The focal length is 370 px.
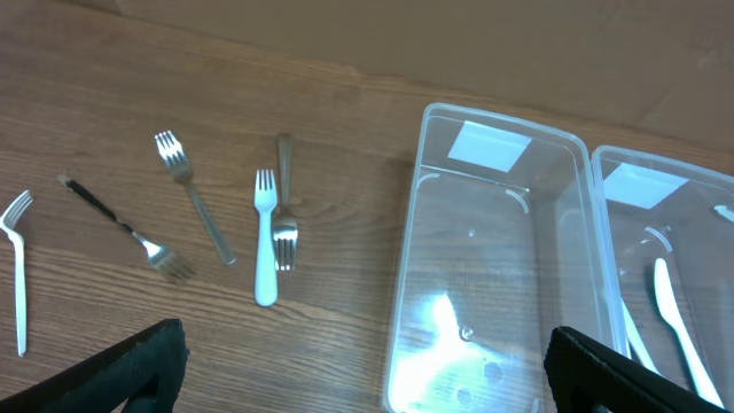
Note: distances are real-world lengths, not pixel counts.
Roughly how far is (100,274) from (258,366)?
184 millimetres

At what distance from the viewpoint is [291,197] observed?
439 mm

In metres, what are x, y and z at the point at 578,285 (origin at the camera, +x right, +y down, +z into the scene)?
(0.215, 0.079, 0.379)

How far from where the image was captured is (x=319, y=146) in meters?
0.485

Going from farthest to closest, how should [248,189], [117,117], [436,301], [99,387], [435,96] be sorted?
1. [435,96]
2. [117,117]
3. [248,189]
4. [436,301]
5. [99,387]

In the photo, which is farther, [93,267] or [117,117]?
[117,117]

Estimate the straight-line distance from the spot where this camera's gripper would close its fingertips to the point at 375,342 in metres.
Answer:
0.290

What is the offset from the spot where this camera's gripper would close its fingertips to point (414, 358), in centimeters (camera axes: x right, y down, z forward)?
(4.6, 11.4, 27.0)

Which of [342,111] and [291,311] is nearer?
[291,311]

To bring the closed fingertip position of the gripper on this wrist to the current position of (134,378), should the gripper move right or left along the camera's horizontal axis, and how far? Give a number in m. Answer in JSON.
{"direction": "left", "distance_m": 0.047}

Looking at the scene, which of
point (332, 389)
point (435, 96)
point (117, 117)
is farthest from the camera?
point (435, 96)

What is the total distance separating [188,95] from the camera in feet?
1.637

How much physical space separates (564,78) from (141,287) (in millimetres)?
598

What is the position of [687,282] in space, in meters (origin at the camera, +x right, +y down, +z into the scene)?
(0.394, 0.093, 0.455)

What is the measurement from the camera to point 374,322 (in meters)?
0.378

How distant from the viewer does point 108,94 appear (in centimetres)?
48.1

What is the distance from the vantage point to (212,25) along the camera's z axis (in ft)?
1.822

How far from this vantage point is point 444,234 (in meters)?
0.441

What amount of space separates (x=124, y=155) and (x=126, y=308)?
189 mm

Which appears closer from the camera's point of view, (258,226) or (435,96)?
(258,226)

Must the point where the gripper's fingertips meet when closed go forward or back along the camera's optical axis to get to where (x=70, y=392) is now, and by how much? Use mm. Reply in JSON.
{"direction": "back", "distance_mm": 35}

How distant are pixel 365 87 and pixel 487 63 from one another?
7.10 inches

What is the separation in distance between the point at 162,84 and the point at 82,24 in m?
0.178

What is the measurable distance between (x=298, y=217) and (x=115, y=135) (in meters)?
0.251

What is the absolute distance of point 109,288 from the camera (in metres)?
0.359

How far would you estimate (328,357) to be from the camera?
0.355m

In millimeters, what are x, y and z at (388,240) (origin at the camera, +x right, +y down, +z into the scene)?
(23, 37, 428)
